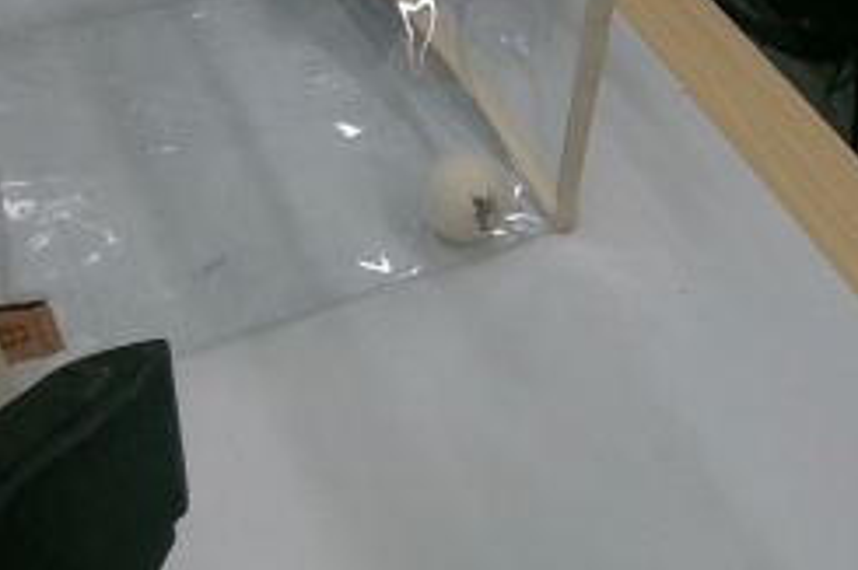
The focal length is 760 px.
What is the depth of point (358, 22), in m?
0.42
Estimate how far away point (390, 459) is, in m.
0.29
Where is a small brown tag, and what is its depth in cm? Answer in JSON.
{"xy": [26, 326], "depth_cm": 24.3}
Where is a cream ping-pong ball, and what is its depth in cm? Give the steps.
Location: (467, 187)
Opposite edges: (467, 152), (467, 239)
Size in the image = 239 - 152 = 87 px
Actual size ~ 3.9 cm
Depth = focal length * actual size / size in the image = 760 * 3.9 / 87 = 34.1 cm
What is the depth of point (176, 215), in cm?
33.1
